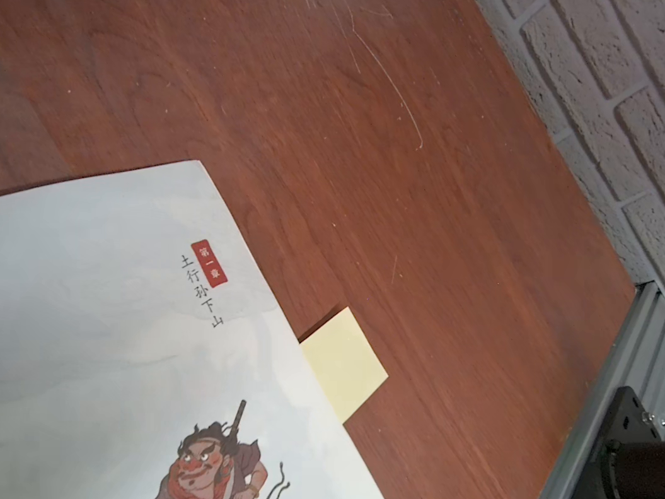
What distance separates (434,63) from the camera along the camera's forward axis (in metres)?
0.43

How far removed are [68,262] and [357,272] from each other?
0.548 ft

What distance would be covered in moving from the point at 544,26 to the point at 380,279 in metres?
0.42

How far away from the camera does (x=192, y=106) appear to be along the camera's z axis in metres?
0.26

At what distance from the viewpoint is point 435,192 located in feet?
1.21

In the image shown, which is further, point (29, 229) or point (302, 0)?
point (302, 0)

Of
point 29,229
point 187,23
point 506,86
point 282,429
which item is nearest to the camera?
point 29,229

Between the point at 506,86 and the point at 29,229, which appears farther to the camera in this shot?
the point at 506,86

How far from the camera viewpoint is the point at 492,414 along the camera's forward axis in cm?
31.6

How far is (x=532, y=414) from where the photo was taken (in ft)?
1.12

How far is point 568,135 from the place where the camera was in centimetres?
55.3

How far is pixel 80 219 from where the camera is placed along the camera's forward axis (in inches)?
7.99

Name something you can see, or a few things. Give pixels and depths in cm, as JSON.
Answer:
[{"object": "open book", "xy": [30, 323], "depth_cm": 17.7}]

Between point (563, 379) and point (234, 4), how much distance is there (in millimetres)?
400

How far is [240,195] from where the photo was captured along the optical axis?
0.26 metres

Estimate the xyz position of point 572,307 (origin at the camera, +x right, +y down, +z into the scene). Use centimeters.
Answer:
(24.8, 5.8, 43.2)

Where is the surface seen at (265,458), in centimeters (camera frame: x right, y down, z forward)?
(-3.5, 10.1, 21.1)

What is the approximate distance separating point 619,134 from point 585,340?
25.2 cm
